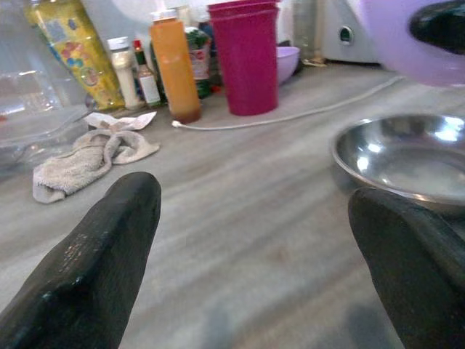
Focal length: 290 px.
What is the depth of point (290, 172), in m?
0.295
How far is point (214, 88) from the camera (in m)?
0.614
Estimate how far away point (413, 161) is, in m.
0.271
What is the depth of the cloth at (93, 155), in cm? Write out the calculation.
Actual span ≈ 13.6 cm
Opposite edges: (32, 187), (137, 133)
Apparent span = √((137 − 32)² + (187 − 133)²) = 118 px
Depth = focal length × actual span ÷ apparent span = 290 × 13.6 ÷ 118 = 33.4 cm
